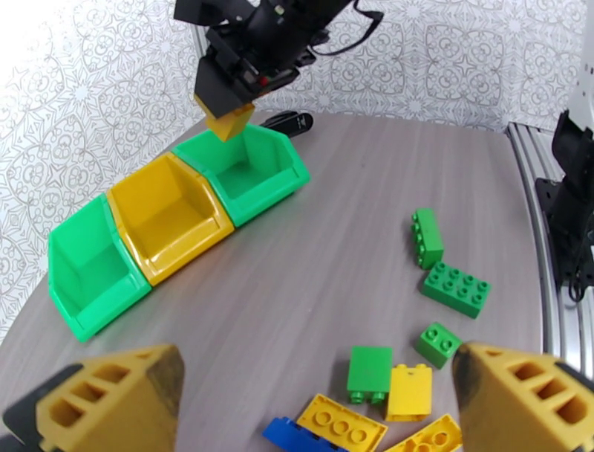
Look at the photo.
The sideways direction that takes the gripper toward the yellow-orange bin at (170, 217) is left.
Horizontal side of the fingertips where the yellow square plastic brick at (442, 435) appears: right
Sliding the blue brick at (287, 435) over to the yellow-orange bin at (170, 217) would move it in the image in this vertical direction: up.
